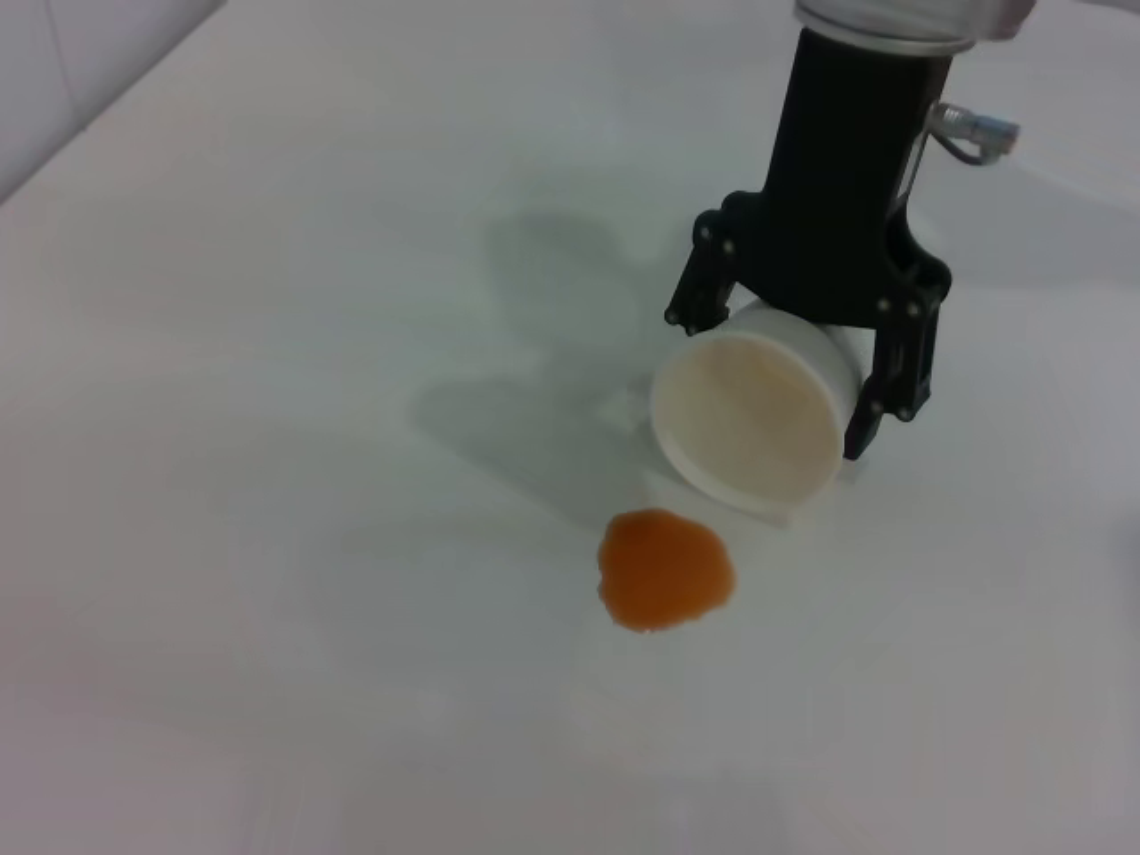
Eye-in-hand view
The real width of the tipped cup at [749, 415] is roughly 7.3 cm.
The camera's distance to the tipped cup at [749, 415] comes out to 40.2 cm.
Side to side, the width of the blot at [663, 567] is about 4.8 cm.
